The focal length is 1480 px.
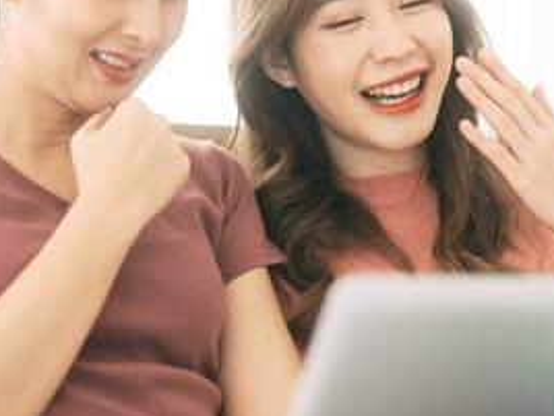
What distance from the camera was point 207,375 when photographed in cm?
134

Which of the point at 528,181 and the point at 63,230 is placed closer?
the point at 63,230

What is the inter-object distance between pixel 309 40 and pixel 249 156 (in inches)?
6.7

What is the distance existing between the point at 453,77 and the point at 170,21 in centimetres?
48

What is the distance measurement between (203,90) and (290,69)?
2.03 ft

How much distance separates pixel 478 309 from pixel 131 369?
20.1 inches

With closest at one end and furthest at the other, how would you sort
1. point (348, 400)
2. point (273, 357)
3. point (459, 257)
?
point (348, 400), point (273, 357), point (459, 257)

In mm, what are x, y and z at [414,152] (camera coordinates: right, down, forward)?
(157, -64, 1685)

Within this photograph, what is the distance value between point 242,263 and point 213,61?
0.88 metres

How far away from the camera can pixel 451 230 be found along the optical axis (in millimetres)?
1621

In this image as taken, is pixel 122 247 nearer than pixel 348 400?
No

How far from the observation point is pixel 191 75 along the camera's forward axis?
2227 mm

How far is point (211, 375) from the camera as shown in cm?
134

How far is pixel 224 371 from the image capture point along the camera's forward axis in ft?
4.46

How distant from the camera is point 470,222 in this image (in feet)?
5.40

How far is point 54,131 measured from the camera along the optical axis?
1.33m

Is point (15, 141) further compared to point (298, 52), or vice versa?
point (298, 52)

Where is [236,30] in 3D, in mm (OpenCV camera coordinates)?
(-44, -195, 1621)

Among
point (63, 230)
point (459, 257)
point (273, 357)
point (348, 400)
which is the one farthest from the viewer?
point (459, 257)

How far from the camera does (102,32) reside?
1.28 meters

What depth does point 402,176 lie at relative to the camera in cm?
166

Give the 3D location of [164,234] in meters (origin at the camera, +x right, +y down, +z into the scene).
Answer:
(-0.10, 0.02, 1.31)

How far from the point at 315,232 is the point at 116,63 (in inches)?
13.7
